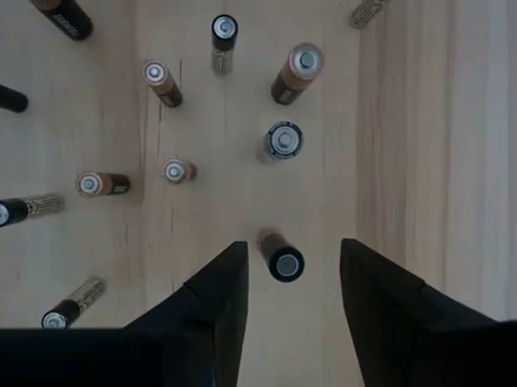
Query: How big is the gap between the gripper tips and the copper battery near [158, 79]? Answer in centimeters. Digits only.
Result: 8.1
